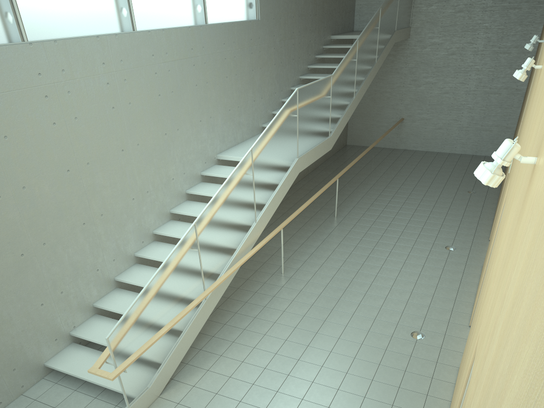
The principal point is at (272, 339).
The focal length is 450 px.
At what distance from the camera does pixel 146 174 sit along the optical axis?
21.4ft

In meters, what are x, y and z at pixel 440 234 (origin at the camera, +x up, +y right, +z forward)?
(2.02, 3.26, 8.72)

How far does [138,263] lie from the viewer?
681cm

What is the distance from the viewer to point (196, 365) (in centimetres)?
580

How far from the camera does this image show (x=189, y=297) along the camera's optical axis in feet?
18.0

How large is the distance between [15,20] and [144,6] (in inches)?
78.9

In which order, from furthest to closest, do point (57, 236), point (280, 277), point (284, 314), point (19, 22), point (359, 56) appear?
point (359, 56)
point (280, 277)
point (284, 314)
point (57, 236)
point (19, 22)

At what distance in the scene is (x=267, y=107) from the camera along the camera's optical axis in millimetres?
9212

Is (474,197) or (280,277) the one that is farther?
(474,197)

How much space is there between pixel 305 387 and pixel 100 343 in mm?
2649

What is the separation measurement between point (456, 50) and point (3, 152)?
11881 millimetres

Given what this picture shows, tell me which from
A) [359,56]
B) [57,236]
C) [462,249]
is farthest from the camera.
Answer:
[359,56]

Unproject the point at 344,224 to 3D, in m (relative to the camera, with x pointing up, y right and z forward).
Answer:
(2.34, 1.49, 9.25)

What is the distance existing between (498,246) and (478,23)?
1132 centimetres

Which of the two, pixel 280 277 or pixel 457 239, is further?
pixel 457 239

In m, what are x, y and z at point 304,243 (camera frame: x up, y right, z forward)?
(1.83, 0.61, 8.62)

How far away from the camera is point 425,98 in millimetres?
12707

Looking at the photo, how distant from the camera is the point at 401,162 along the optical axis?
41.4 ft

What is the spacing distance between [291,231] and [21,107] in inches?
210

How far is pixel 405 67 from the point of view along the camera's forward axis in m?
12.5

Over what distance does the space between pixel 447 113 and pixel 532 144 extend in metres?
12.1

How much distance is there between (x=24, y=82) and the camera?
4.60m

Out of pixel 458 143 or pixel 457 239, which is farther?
pixel 458 143
